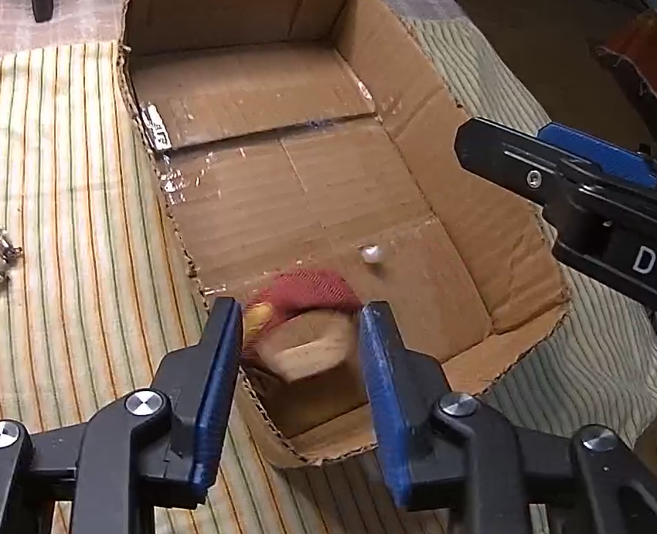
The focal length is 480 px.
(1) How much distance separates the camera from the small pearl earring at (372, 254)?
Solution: 0.264 meters.
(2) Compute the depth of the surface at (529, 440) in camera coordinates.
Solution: 0.078 meters.
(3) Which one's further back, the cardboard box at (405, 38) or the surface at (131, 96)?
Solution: The cardboard box at (405, 38).
